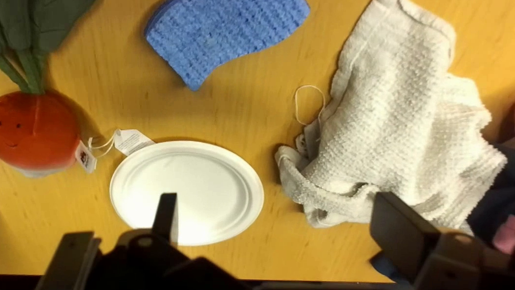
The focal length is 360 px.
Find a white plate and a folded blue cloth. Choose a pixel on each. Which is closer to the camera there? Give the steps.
White plate: pixel (193, 187), depth: about 39.3 cm
Folded blue cloth: pixel (227, 28), depth: about 24.9 cm
Comparison: 24.9 < 39.3
Closer: folded blue cloth
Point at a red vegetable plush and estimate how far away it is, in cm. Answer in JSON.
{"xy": [32, 131], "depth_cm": 28.9}
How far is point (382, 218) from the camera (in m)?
0.144
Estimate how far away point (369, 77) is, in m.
0.262
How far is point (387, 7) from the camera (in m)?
0.249
